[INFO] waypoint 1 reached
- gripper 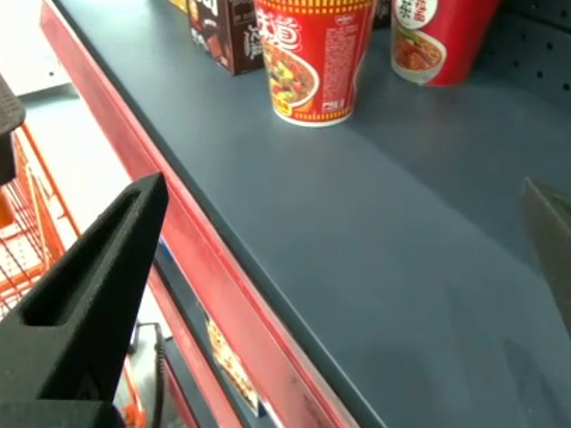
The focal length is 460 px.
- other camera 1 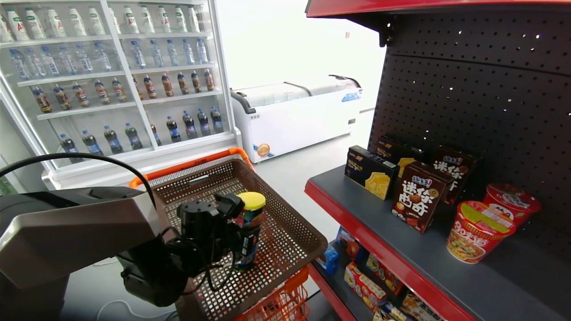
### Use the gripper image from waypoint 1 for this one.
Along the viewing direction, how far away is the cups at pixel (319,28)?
~27.5 centimetres

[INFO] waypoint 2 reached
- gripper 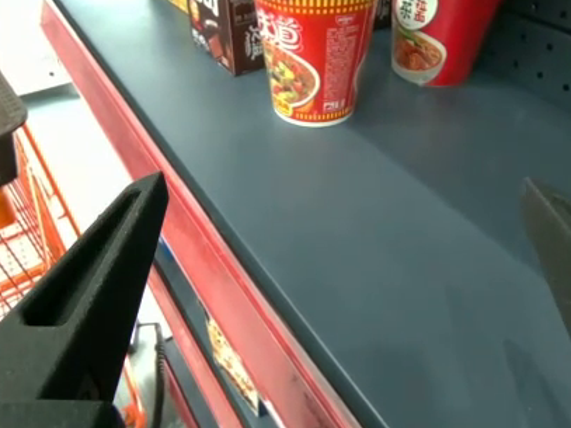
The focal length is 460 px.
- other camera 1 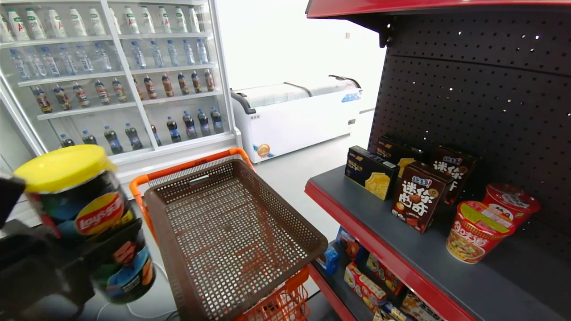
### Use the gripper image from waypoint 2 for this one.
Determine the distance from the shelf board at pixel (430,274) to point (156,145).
~20.7 centimetres

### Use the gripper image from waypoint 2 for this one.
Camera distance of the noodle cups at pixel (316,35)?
~27.9 centimetres

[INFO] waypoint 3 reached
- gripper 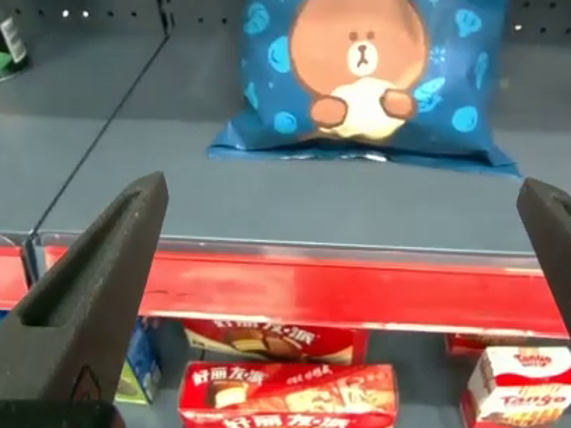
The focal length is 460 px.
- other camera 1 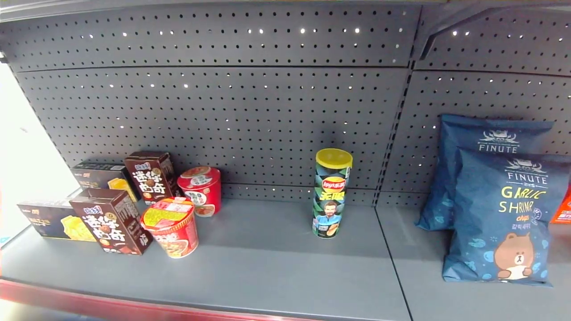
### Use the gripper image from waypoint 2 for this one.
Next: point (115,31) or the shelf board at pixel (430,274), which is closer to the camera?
the shelf board at pixel (430,274)

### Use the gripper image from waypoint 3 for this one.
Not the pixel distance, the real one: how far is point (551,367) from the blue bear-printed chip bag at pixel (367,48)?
~44.2 centimetres

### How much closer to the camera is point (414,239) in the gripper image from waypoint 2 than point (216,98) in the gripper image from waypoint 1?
10.8 centimetres

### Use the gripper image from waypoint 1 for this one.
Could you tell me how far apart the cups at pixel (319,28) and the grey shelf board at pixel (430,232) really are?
~13.9 centimetres

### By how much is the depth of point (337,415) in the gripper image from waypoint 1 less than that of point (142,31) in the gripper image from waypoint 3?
30.2 centimetres

